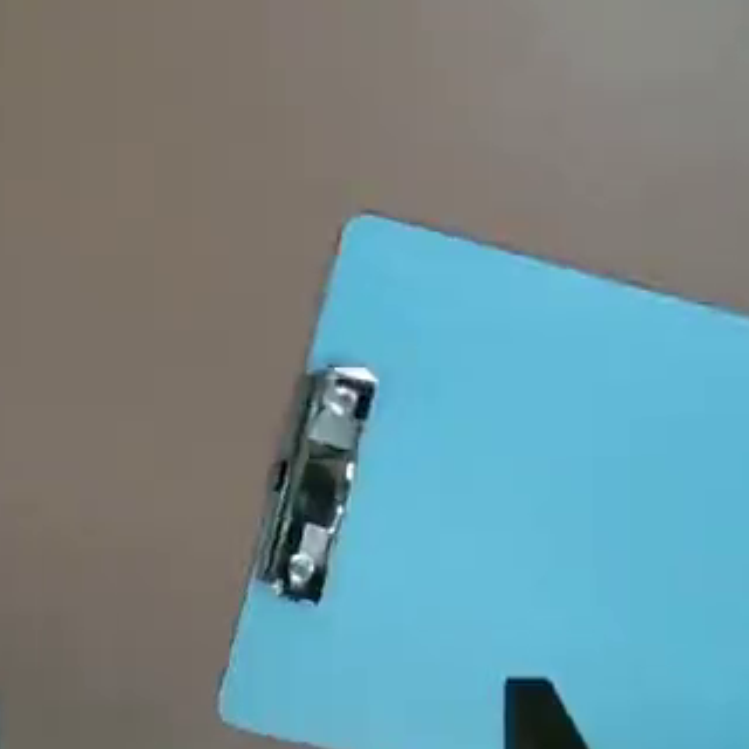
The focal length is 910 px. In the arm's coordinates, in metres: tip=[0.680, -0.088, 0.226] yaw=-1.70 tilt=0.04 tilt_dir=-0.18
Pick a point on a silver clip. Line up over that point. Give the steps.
Silver clip: pixel (312, 473)
Going straight down, the gripper lands at: (287, 464)
Offset right in the picture ≈ 0.011 m
Offset up in the picture ≈ -0.004 m
Picture right, in the arm's axes = (cos(yaw), sin(yaw)) = (cos(-1.70), sin(-1.70)) = (-0.129, -0.992)
Picture up, in the arm's axes = (-sin(yaw), cos(yaw)) = (0.992, -0.129)
Move = offset right × picture right + offset up × picture up = 0.011 × (-0.129, -0.992) + (-0.004) × (0.992, -0.129) = (-0.005, -0.010) m
New position = tip + move = (0.680, -0.088) + (-0.005, -0.010) = (0.675, -0.098) m
Length of the move = √((-0.005)² + (-0.010)²) = 0.011 m
Lined up before moving (within 0.02 m)? 0.011 < 0.02, so yes
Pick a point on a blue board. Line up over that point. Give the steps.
Blue board: pixel (717, 520)
Going straight down, the gripper lands at: (287, 464)
Offset right in the picture ≈ 0.180 m
Offset up in the picture ≈ -0.026 m
Picture right, in the arm's axes = (cos(yaw), sin(yaw)) = (cos(-1.70), sin(-1.70)) = (-0.129, -0.992)
Picture up, in the arm's axes = (-sin(yaw), cos(yaw)) = (0.992, -0.129)
Move = offset right × picture right + offset up × picture up = 0.180 × (-0.129, -0.992) + (-0.026) × (0.992, -0.129) = (-0.049, -0.175) m
New position = tip + move = (0.680, -0.088) + (-0.049, -0.175) = (0.631, -0.263) m
Length of the move = √((-0.049)² + (-0.175)²) = 0.182 m
Lined up before moving (within 0.02 m)? 0.182 ≥ 0.02, so no
